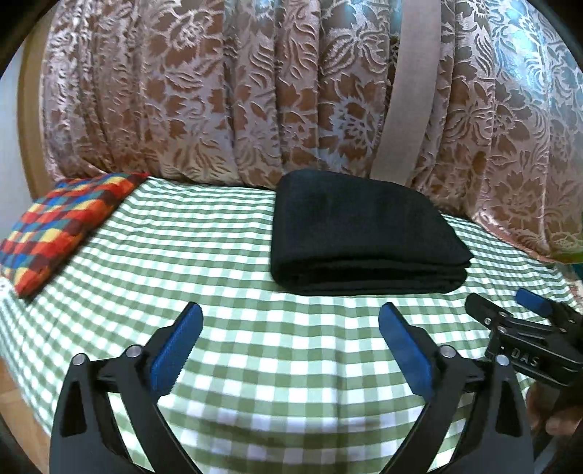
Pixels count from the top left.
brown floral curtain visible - True
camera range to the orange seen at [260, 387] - No orange visible
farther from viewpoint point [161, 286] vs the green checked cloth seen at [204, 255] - The green checked cloth seen at [204, 255]
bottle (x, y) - Can't see any bottle
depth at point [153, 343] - 70 millimeters
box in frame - False
